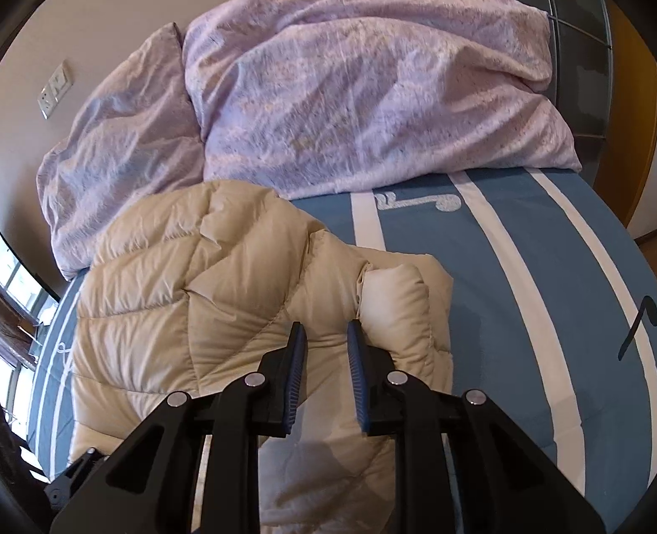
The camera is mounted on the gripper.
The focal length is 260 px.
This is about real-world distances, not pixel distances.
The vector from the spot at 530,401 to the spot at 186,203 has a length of 0.267 m.
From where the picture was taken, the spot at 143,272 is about 0.124 m away.
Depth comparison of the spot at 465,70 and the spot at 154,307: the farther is the spot at 465,70.
